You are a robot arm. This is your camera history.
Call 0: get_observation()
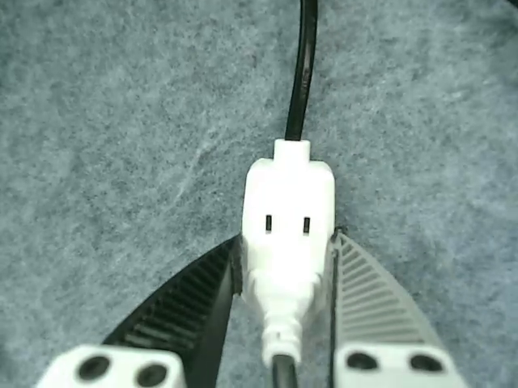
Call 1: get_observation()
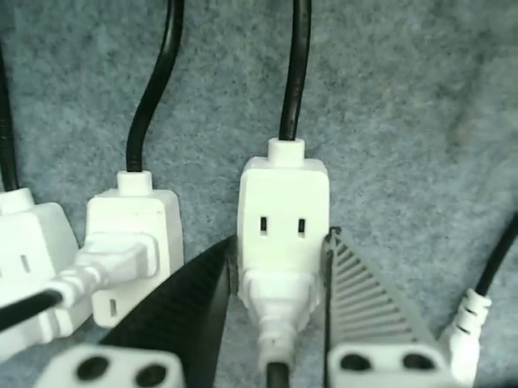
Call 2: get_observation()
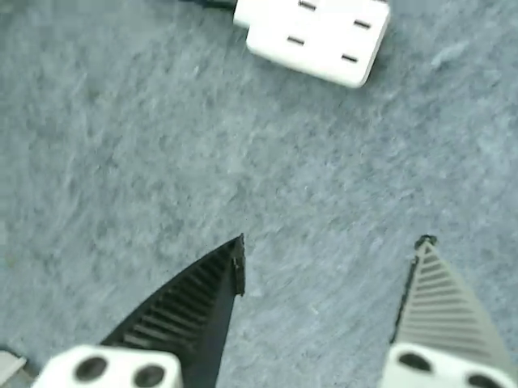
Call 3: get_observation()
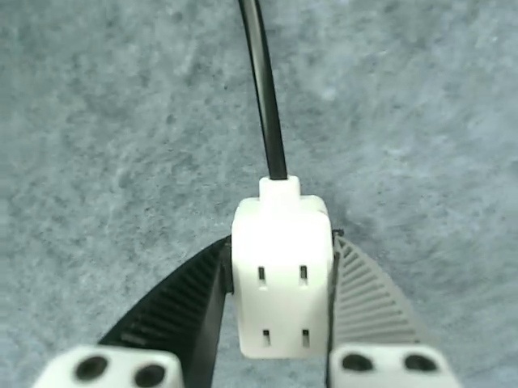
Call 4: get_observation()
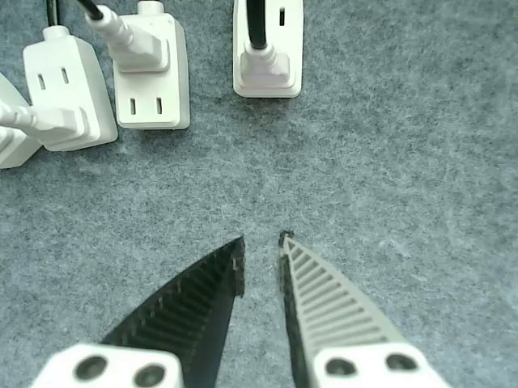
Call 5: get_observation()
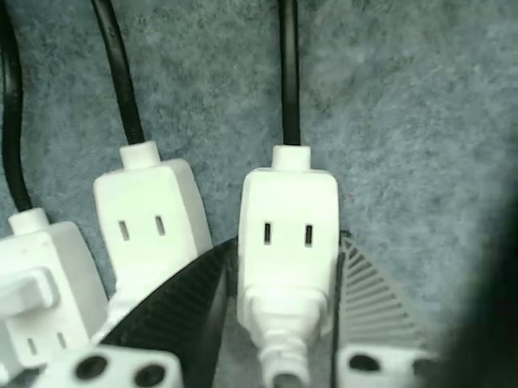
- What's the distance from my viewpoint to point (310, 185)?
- 10.5cm.
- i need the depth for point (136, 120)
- 11.6cm.
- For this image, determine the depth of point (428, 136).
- 11.4cm.
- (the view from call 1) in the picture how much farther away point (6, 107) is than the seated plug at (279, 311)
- 2.8cm.
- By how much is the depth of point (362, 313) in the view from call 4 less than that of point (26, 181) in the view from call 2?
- 9.7cm.
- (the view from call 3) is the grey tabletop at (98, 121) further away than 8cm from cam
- Yep.
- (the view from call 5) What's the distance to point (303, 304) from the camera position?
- 10.0cm.
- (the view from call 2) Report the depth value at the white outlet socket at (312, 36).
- 13.6cm.
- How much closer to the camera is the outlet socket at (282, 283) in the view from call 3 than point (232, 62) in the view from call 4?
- 6.4cm.
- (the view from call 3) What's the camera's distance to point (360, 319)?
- 8.8cm.
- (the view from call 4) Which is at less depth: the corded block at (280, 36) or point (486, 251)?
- The corded block at (280, 36).
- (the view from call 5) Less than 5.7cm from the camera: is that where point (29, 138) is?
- Nope.
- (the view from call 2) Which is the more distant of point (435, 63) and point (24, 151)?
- Point (24, 151).
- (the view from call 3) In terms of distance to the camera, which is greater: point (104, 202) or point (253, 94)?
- Point (104, 202).
